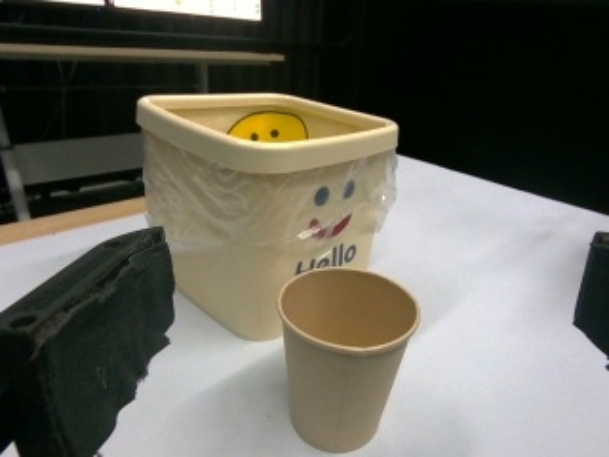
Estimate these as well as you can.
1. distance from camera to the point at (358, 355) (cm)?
18.4 cm.
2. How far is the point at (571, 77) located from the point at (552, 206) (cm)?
40.9 cm.
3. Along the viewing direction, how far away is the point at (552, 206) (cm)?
60.6 cm.
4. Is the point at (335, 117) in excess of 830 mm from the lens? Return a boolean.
False
